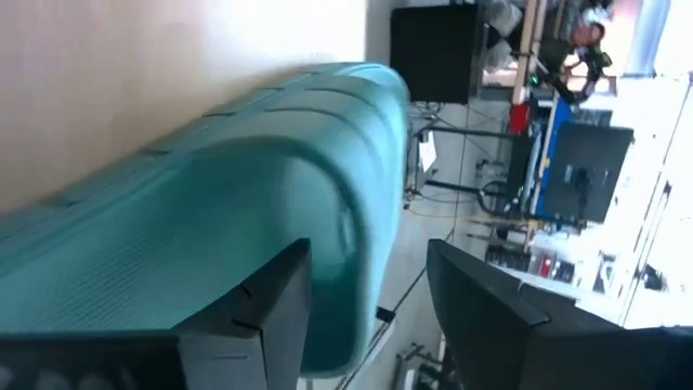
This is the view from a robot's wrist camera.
Camera-to-point <44, 69> range? (in meters) Reply in plain English. Approximately 0.08 metres.
What's the as-the-crow-flies distance from point <44, 69> to point <182, 105>? (in meters) Reply in plain English. Straight line: 0.04 metres.
Depth estimate for point <674, 90>, please. (in meters) Reply in plain English. It's 3.50 metres away.
Depth of point <689, 159> from the viewer? (in meters) Reply in plain English. Roughly 3.60 metres.
Distance from point <689, 159> to point <334, 126>? (in meters) Reply in plain English. About 4.98 metres apart.
